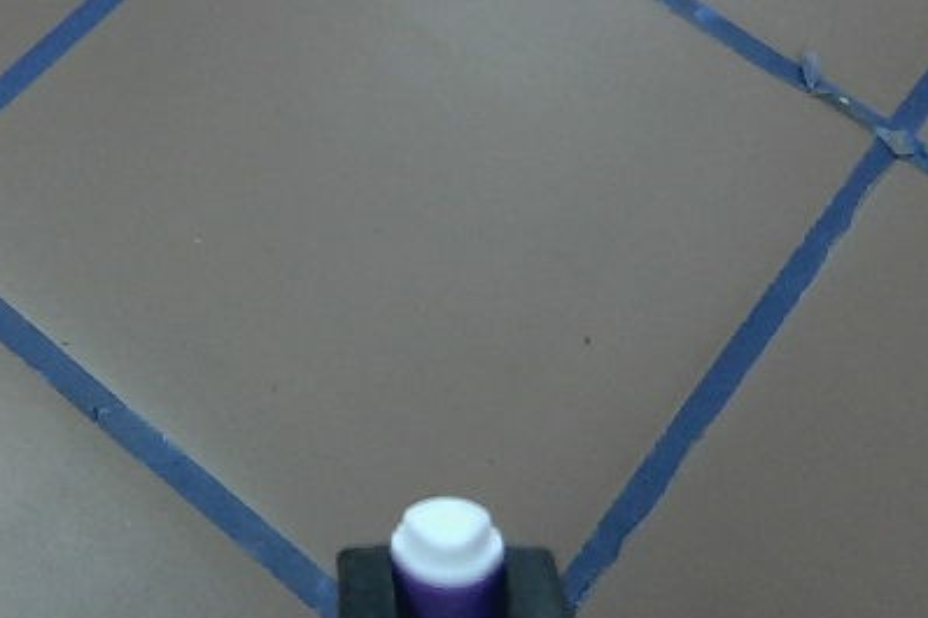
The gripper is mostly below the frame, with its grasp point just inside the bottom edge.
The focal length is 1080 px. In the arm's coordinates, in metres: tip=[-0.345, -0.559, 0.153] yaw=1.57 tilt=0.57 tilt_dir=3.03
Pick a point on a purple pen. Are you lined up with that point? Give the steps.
Purple pen: pixel (444, 544)
Spot straight below the gripper: (444, 615)
Offset right in the picture ≈ -0.002 m
Offset up in the picture ≈ 0.007 m
Picture right, in the arm's axes = (cos(yaw), sin(yaw)) = (cos(1.57), sin(1.57)) = (0.001, 1.000)
Picture up, in the arm's axes = (-sin(yaw), cos(yaw)) = (-1.000, 0.001)
Move = offset right * picture right + offset up * picture up = -0.002 * (0.001, 1.000) + 0.007 * (-1.000, 0.001) = (-0.007, -0.002) m
New position = tip + move = (-0.345, -0.559) + (-0.007, -0.002) = (-0.352, -0.561) m
Length of the move = sqrt((-0.007)^2 + (-0.002)^2) = 0.007 m
Lined up (within 0.02 m)? 0.007 < 0.02, so yes
